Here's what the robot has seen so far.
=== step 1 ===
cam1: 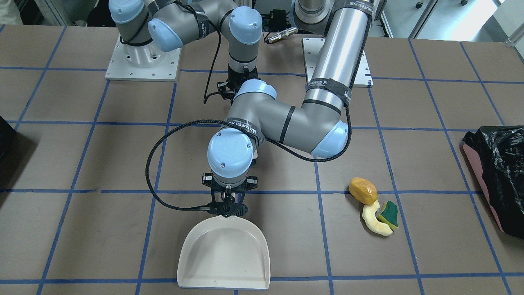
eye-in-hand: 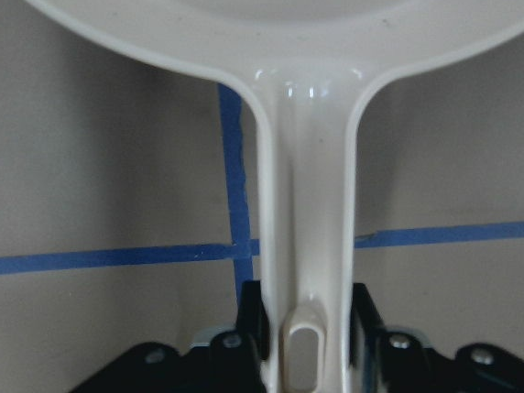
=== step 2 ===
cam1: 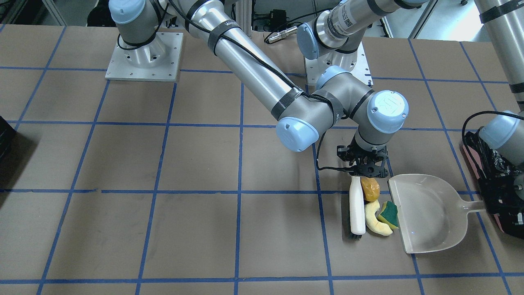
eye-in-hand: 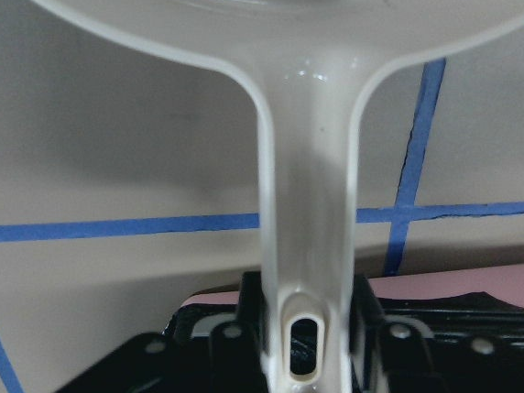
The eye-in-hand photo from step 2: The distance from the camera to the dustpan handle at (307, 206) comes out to 14.9 cm.
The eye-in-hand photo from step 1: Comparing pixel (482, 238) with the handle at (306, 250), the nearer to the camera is the handle at (306, 250).
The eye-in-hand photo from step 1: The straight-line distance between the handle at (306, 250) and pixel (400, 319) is 11.5 cm.
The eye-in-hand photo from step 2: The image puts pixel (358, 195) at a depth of 21.5 cm.
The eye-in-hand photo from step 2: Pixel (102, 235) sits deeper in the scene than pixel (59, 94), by 3.3 cm.
